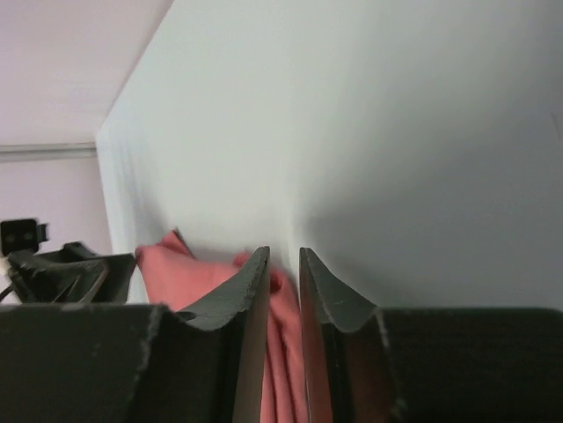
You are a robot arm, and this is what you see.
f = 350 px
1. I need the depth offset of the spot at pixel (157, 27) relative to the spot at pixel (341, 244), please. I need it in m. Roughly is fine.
0.15 metres
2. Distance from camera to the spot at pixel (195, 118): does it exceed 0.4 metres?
no
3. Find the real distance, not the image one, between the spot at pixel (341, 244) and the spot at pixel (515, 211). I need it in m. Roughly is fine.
0.07 metres
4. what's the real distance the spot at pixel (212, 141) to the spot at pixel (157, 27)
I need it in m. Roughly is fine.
0.14 metres
